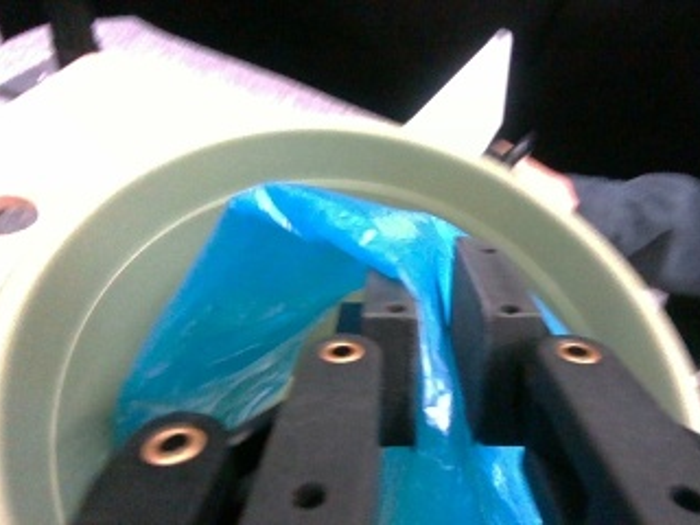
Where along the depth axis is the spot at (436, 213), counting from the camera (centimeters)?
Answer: 22.5 cm
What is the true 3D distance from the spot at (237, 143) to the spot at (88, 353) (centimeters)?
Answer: 9.3 cm
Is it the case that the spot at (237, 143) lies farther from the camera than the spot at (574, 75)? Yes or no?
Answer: no
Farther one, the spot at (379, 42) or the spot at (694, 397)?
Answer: the spot at (379, 42)
